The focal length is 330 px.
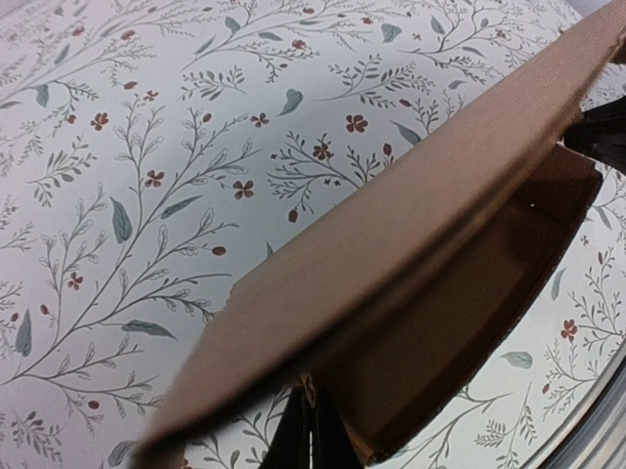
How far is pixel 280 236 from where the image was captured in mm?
200

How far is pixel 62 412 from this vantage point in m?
0.15

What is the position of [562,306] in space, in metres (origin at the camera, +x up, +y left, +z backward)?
(-0.059, -0.193, -0.200)

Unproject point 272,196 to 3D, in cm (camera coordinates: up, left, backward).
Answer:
(2.0, 2.3, -20.7)

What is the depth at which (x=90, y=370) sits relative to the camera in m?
0.16

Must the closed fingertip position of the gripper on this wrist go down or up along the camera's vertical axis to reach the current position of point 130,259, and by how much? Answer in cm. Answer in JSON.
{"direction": "up", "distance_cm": 3.4}

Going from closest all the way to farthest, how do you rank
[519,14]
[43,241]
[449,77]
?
1. [43,241]
2. [449,77]
3. [519,14]

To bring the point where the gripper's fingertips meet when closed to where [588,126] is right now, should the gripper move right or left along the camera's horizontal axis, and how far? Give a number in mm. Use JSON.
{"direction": "right", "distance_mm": 131}

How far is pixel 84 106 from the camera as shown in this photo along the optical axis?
22.0 centimetres

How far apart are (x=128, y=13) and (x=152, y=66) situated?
0.10 m

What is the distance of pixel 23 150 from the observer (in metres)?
0.20

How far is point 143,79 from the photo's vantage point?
0.23 m

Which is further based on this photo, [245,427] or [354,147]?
[354,147]

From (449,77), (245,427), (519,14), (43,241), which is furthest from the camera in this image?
(519,14)

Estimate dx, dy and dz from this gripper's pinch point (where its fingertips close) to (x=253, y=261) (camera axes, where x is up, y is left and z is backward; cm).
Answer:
(3.4, 3.3, -10.1)

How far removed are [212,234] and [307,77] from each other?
0.462ft

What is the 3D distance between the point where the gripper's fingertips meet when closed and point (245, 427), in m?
0.10

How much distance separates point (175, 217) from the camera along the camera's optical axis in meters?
0.20

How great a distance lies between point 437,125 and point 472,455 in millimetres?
238

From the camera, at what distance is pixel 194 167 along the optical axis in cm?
21.0

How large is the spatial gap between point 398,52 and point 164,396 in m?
0.32

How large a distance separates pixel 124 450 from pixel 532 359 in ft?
0.90

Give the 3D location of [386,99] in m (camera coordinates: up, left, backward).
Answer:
(0.101, -0.059, -0.240)

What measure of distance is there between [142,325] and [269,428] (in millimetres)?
95

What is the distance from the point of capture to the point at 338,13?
271mm

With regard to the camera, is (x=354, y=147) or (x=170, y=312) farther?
(x=354, y=147)

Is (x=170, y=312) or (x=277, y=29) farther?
(x=277, y=29)
